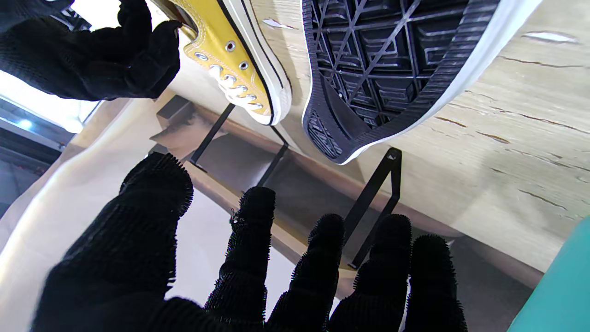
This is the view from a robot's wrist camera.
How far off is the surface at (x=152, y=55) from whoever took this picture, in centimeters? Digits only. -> 19.2
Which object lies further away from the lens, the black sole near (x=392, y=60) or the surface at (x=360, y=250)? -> surface at (x=360, y=250)
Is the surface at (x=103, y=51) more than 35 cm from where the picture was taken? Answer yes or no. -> No
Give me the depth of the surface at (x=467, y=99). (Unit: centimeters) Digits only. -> 16.7
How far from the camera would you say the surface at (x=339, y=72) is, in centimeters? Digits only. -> 13.2
